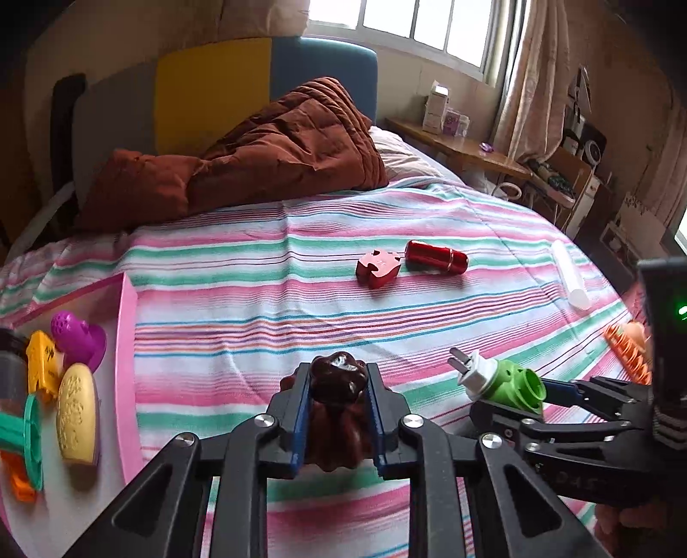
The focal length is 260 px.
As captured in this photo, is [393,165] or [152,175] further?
[393,165]

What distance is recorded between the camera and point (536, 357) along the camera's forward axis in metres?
0.21

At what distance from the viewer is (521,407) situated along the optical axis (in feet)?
0.42

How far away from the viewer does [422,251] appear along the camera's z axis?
270 millimetres

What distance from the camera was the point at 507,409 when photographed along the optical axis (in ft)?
0.41

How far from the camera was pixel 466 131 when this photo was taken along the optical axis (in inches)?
42.00

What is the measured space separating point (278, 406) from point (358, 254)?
214mm

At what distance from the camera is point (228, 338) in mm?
186

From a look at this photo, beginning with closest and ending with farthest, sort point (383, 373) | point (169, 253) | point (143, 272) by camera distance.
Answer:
point (383, 373) < point (143, 272) < point (169, 253)

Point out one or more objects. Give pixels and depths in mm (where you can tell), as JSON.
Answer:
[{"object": "pink tray", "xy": [127, 326], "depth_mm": 153}, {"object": "red metal cylinder", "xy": [436, 256], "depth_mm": 269}, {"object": "red puzzle block", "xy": [378, 268], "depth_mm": 246}, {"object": "brown quilt", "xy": [279, 150], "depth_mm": 316}, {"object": "white tube", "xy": [569, 275]}]

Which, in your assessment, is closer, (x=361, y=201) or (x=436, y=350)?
(x=436, y=350)

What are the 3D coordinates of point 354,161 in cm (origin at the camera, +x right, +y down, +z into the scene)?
(2.5, -21.5, 36.8)

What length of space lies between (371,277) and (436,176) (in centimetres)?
38.3

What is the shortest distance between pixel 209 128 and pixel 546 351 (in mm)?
944

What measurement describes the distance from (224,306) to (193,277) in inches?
2.12

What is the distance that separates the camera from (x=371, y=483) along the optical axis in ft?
0.42

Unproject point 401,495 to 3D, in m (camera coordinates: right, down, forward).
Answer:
(0.038, 0.117, 0.123)

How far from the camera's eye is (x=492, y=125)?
3.791 ft
